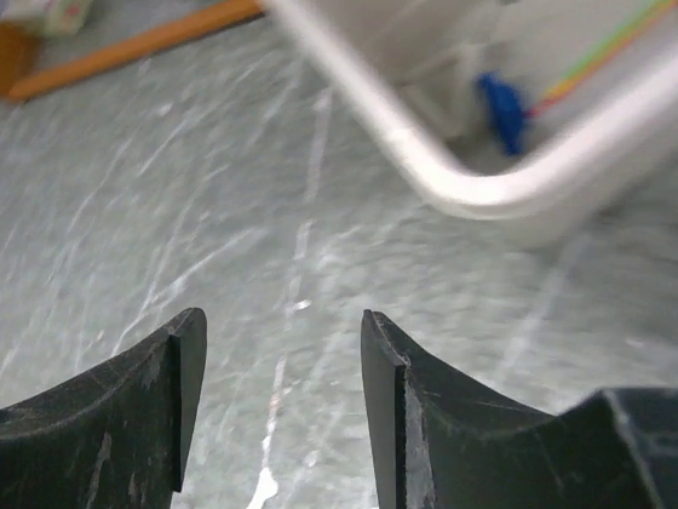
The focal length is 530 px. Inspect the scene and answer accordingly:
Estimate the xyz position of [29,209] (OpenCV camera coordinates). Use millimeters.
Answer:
(-341, -50, 555)

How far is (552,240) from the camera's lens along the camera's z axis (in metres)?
0.31

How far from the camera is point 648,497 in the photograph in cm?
3.3

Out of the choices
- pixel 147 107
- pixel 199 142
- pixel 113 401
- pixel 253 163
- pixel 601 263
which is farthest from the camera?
pixel 147 107

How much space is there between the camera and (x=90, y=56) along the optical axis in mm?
547

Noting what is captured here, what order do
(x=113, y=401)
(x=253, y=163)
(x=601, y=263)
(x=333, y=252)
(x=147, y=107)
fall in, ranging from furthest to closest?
1. (x=147, y=107)
2. (x=253, y=163)
3. (x=333, y=252)
4. (x=601, y=263)
5. (x=113, y=401)

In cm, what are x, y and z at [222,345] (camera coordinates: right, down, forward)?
(-8.9, 6.9, 39.4)

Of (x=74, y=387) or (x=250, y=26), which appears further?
(x=250, y=26)

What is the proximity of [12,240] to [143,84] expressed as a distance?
22.6cm

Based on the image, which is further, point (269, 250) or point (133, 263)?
point (133, 263)

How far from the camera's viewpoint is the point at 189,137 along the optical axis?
0.47 m

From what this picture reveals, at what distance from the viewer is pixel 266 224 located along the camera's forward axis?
1.337 feet

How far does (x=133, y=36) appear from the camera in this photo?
521 millimetres

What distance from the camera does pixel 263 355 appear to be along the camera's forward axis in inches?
14.81

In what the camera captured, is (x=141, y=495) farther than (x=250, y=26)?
No

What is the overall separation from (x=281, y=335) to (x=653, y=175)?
24.9 centimetres

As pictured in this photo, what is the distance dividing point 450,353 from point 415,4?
0.755 feet

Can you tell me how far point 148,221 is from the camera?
1.532ft

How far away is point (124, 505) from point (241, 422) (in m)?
0.30

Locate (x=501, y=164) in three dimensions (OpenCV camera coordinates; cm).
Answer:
(10.1, -5.6, 33.5)

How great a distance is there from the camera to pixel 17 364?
0.49 meters

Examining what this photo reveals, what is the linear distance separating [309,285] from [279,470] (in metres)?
0.13

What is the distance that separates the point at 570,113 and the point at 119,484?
324 millimetres
